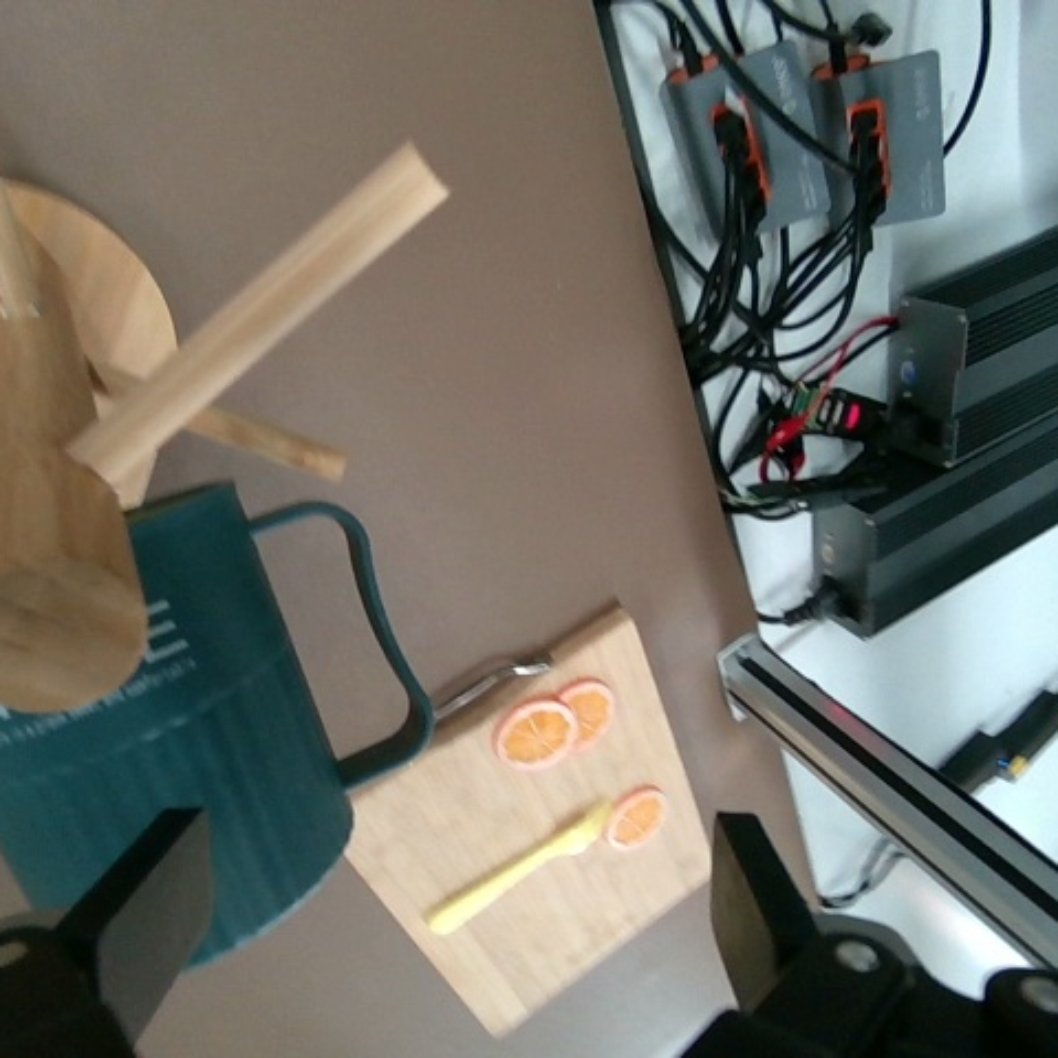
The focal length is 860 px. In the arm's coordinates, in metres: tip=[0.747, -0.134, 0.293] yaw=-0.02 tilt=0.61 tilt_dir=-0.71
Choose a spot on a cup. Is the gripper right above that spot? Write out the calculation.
Cup: pixel (111, 739)
Spot straight below the gripper: (190, 428)
Error right in the image ≈ -0.054 m
Error up in the image ≈ 0.017 m, ignoring height (the point only appears below the landing spot because of the viewpoint)
Image right, in the arm's axes = (cos(yaw), sin(yaw)) = (cos(-0.02), sin(-0.02)) = (1.000, -0.020)
Image up, in the arm's axes = (-sin(yaw), cos(yaw)) = (0.020, 1.000)
Move = error right × image right + error up × image up = -0.054 × (1.000, -0.020) + 0.017 × (0.020, 1.000) = (-0.054, 0.018) m
New position = tip + move = (0.747, -0.134) + (-0.054, 0.018) = (0.693, -0.116) m
Length of the move = √((-0.054)² + 0.018²) = 0.057 m
Lined up (within 0.02 m)? 0.057 ≥ 0.02, so no
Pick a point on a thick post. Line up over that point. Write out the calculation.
Thick post: pixel (42, 521)
Spot straight below the gripper: (190, 428)
Error right in the image ≈ -0.054 m
Error up in the image ≈ 0.077 m, ignoring height (the point only appears below the landing spot because of the viewpoint)
Image right, in the arm's axes = (cos(yaw), sin(yaw)) = (cos(-0.02), sin(-0.02)) = (1.000, -0.020)
Image up, in the arm's axes = (-sin(yaw), cos(yaw)) = (0.020, 1.000)
Move = error right × image right + error up × image up = -0.054 × (1.000, -0.020) + 0.077 × (0.020, 1.000) = (-0.052, 0.078) m
New position = tip + move = (0.747, -0.134) + (-0.052, 0.078) = (0.695, -0.056) m
Length of the move = √((-0.052)² + 0.078²) = 0.094 m
Lined up before moving (within 0.02 m)? 0.094 ≥ 0.02, so no
